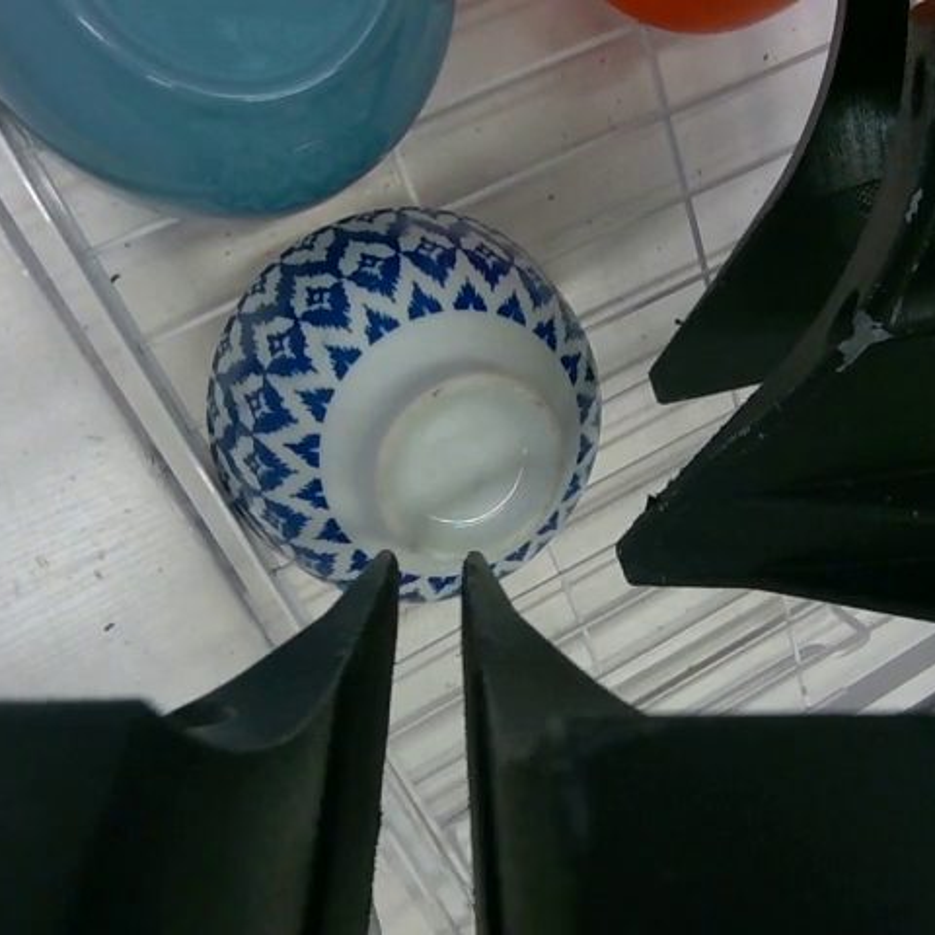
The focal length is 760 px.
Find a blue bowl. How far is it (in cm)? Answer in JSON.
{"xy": [199, 88], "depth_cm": 14.9}
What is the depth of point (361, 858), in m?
0.094
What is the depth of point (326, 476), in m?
0.181
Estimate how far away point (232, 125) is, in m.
0.155
